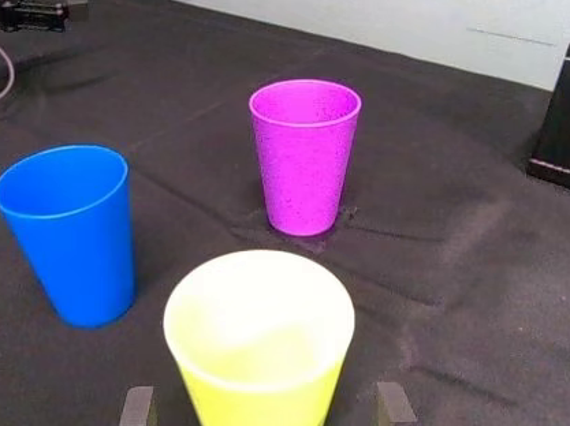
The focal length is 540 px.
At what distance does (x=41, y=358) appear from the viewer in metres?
0.26

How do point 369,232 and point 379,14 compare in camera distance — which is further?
point 379,14

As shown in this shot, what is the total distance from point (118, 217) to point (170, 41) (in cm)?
45.4

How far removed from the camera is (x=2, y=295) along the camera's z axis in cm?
29.6

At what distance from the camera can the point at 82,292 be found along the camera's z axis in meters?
0.26

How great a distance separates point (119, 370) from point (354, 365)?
11.5cm

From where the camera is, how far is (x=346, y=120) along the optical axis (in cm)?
29.6

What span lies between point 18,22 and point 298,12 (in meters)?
0.64

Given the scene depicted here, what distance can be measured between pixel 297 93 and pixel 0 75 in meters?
0.40

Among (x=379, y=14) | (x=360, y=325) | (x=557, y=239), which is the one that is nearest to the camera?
(x=360, y=325)

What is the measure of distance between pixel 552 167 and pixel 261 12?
792 mm

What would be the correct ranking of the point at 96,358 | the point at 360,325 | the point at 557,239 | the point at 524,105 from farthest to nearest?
the point at 524,105, the point at 557,239, the point at 360,325, the point at 96,358

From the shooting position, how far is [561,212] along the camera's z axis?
0.37 metres

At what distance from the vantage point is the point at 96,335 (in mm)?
274

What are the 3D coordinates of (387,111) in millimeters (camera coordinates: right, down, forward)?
(89, -89, 488)

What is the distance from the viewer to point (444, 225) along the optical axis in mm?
354

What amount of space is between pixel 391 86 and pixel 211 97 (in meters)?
0.17

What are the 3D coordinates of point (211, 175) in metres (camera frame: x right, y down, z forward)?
(-0.056, -0.028, 0.404)

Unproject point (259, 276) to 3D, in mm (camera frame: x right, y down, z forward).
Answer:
(-10, 24, 202)

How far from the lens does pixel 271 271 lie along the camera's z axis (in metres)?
0.20

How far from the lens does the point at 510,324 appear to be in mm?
287

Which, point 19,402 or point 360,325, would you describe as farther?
point 360,325
